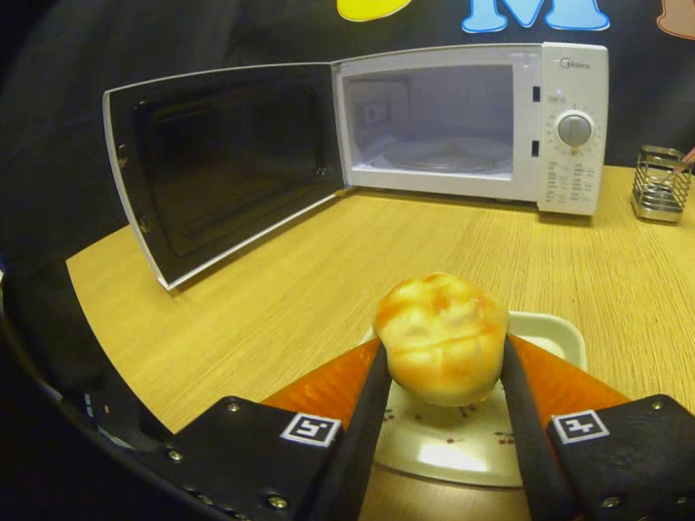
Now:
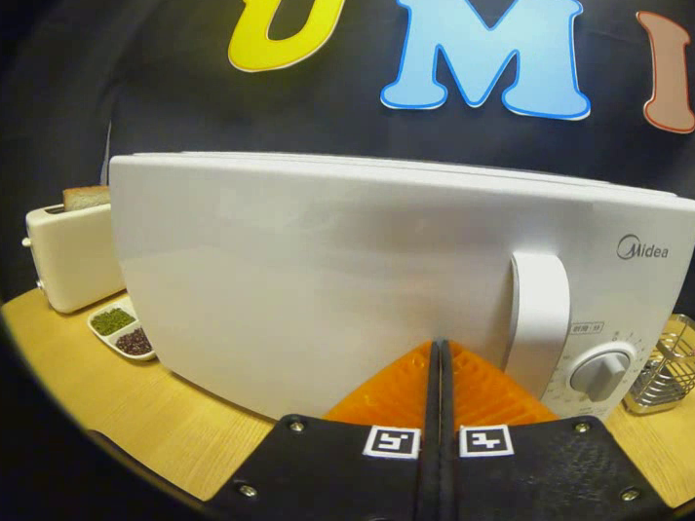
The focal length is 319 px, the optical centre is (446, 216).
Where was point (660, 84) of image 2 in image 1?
[669, 4]
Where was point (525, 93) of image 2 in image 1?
[561, 16]
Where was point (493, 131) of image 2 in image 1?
hidden
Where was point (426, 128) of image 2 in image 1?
hidden
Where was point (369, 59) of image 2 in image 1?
[448, 4]
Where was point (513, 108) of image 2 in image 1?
[554, 26]
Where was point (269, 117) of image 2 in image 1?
[384, 50]
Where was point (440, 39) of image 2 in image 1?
out of view
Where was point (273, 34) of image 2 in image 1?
out of view
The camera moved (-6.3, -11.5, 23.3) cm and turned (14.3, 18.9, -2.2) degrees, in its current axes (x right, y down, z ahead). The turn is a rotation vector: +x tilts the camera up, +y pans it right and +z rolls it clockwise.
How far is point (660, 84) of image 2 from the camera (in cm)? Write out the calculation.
Match in image 1: (669, 4)
Lens distortion: too large to triangulate
Estimated depth ≈ 45.4 cm
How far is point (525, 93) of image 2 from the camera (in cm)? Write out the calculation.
Match in image 1: (561, 16)
Lens distortion: too large to triangulate
Estimated depth ≈ 46.2 cm
